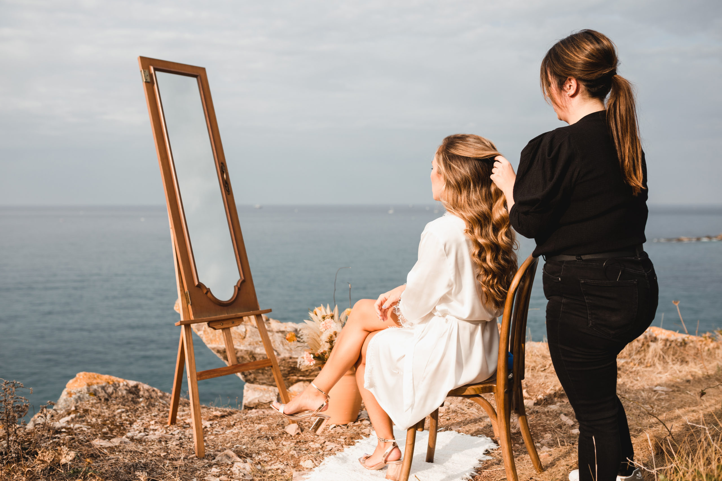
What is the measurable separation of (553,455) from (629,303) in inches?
58.6

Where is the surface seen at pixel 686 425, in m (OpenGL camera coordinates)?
(2.03, -1.16, -3.12)

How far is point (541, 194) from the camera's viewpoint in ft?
5.77

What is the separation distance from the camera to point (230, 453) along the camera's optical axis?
3.00 m

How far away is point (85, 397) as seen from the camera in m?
3.69

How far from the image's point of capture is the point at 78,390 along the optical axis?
3703mm

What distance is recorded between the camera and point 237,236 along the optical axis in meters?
3.65

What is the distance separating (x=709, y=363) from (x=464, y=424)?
2765mm

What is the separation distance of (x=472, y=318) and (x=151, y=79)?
8.62 ft

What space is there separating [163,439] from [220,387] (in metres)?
8.43

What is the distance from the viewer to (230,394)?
418 inches

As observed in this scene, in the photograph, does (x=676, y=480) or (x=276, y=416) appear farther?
(x=276, y=416)

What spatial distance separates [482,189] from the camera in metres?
2.28

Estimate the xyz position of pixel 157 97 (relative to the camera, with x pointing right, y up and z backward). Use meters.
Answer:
(-1.37, 0.96, -3.35)

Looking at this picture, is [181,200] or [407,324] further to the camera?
[181,200]

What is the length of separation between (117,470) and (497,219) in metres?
2.32

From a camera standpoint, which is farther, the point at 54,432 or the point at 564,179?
the point at 54,432

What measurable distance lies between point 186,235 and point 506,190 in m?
2.16

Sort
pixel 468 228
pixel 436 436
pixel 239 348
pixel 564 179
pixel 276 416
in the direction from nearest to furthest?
pixel 564 179 < pixel 468 228 < pixel 436 436 < pixel 276 416 < pixel 239 348

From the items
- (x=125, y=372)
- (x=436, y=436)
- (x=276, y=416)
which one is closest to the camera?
(x=436, y=436)

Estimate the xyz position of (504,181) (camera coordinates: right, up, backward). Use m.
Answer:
(0.60, 0.25, -2.09)

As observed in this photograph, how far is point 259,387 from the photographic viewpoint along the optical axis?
4.60m

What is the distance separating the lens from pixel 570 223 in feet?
5.92
